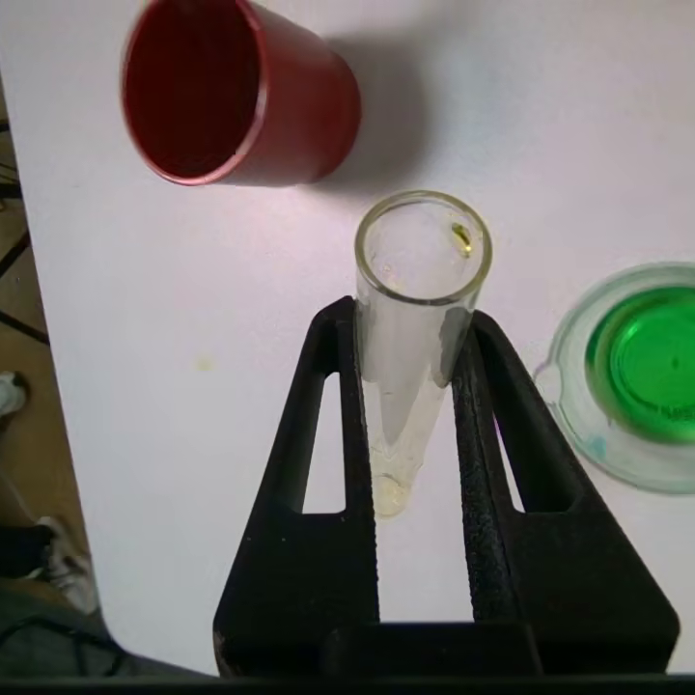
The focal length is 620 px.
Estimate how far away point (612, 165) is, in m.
0.270
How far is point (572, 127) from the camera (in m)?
0.275
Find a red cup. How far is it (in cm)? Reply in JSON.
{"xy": [240, 90], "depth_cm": 32.6}
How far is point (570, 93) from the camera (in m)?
0.273
